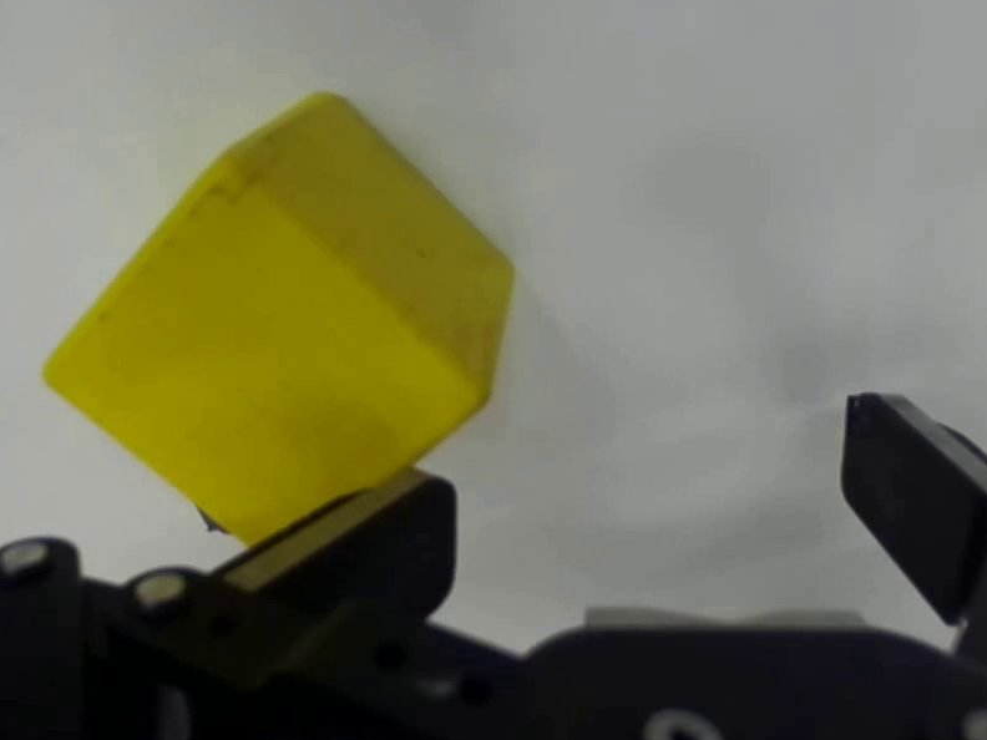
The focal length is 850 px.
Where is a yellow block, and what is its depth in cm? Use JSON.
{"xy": [268, 330], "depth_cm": 12.2}
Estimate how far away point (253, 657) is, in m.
0.089
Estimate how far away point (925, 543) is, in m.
0.134
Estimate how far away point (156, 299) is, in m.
0.123
